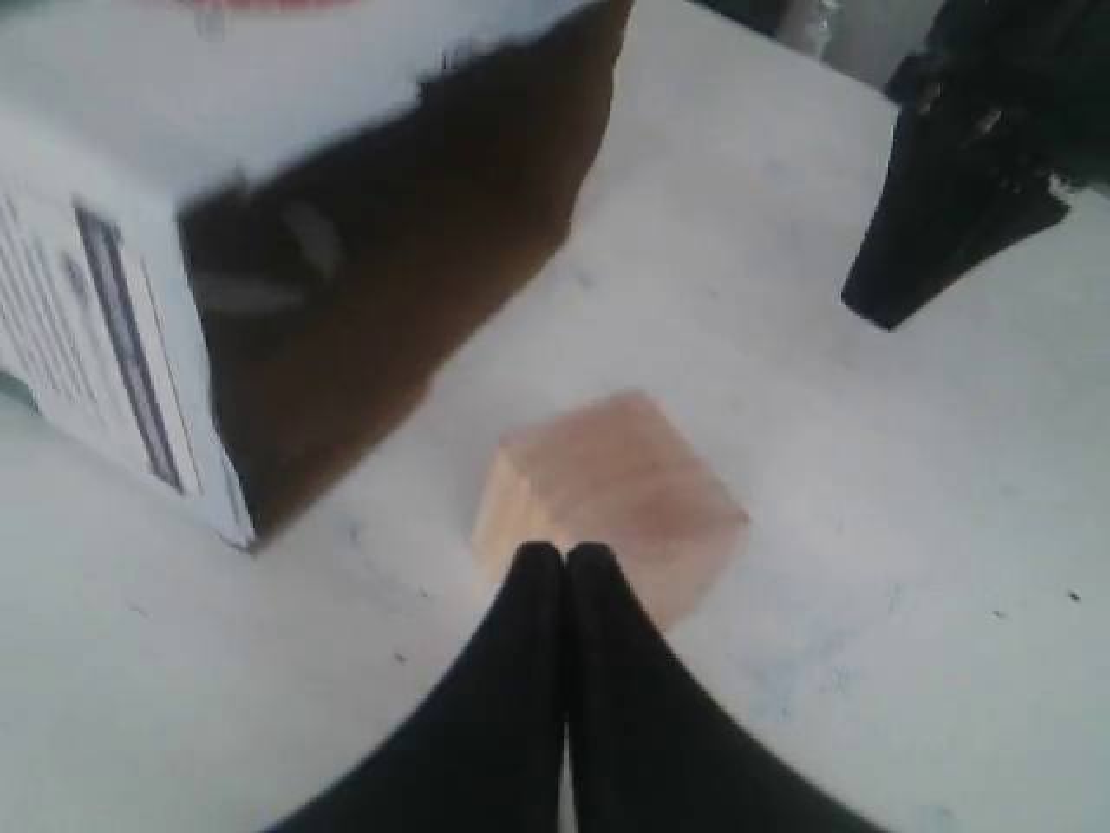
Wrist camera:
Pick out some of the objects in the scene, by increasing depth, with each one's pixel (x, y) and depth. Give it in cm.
- wooden cube: [616, 472]; 26.2 cm
- open cardboard box: [443, 210]; 30.3 cm

